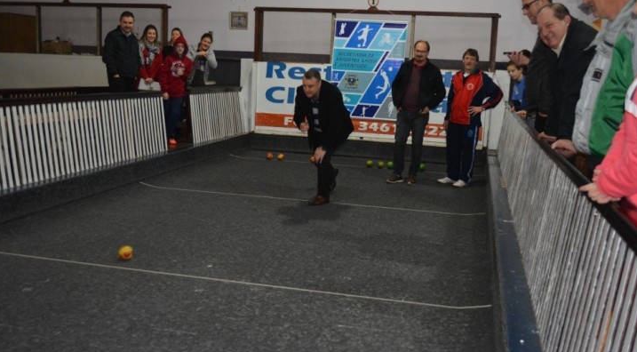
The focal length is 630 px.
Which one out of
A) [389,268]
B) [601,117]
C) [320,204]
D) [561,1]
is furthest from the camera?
[561,1]

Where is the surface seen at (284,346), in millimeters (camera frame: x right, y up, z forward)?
(-181, -910, 3373)

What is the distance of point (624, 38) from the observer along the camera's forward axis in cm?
298

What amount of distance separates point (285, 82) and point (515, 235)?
24.0 feet

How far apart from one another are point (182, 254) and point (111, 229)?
101 centimetres

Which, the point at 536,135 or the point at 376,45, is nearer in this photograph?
the point at 536,135

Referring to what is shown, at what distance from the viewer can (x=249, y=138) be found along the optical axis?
1177 cm

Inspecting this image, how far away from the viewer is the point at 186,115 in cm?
1078

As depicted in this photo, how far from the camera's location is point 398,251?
5.34m

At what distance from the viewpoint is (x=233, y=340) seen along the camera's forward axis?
11.2 ft

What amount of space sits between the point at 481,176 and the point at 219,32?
9562mm

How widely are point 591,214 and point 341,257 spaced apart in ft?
8.78

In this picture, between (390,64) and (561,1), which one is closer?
(390,64)

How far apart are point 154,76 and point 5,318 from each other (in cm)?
684

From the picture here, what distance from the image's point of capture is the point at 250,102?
39.1 ft

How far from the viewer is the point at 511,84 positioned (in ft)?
35.4

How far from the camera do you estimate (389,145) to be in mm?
11252

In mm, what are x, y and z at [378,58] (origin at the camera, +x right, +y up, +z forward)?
(1030, 2038, 10916)

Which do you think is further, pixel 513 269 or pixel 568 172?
pixel 513 269

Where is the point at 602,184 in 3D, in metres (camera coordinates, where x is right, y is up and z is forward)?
(1.06, -0.03, 2.36)

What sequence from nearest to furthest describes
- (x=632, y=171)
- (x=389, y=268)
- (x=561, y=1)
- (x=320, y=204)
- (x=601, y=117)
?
(x=632, y=171) < (x=601, y=117) < (x=389, y=268) < (x=320, y=204) < (x=561, y=1)

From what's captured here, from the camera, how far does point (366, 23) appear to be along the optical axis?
431 inches

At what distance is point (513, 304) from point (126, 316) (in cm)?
221
